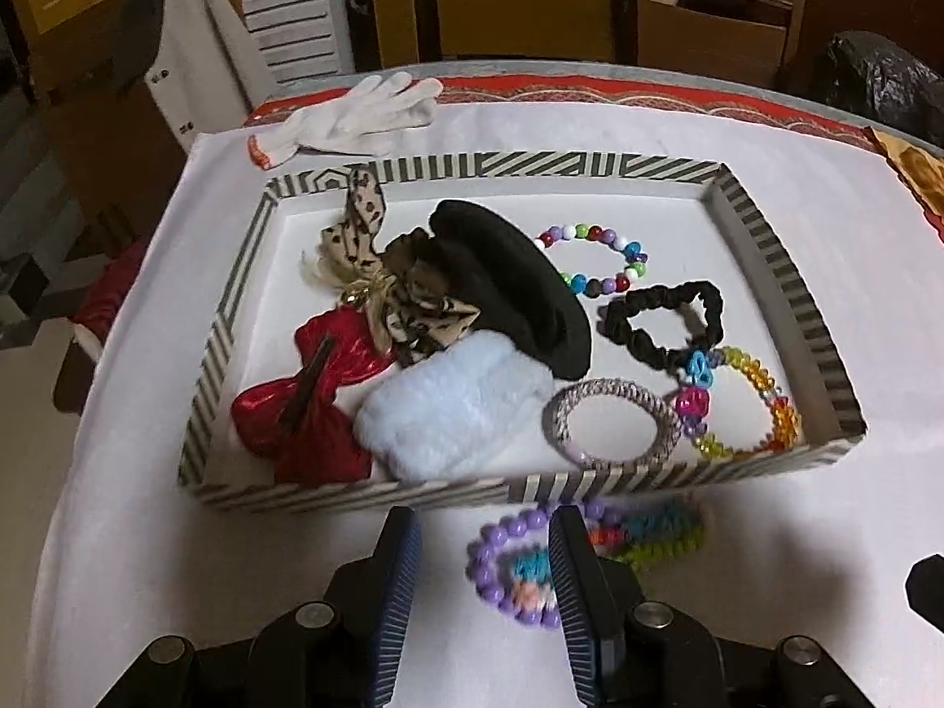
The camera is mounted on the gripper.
Would choosing the black scrunchie at (633, 302) be an error if the request was for whichever of the black scrunchie at (633, 302) and the white fluffy scrunchie at (438, 420) is further left in the image?
A) yes B) no
A)
Seen from the reverse side of a transparent slide of this photo, which side of the black scrunchie at (633, 302) is the white glove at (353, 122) on: left or right?
A) left B) right
B)
Suppose we store range-from-camera for the white glove and the black scrunchie at (633, 302). Which gets the maximum of the two ranges, the white glove or the black scrunchie at (633, 302)?
A) the black scrunchie B) the white glove
B)
Looking at this photo's reflection in a mirror, which side of the picture is the striped tray at (782, 306) on, right or left?
A) right B) left
B)
If the camera swivels sideways, in which direction, left or right, is the striped tray at (782, 306) lost before it is ever centred?
A) right B) left
B)
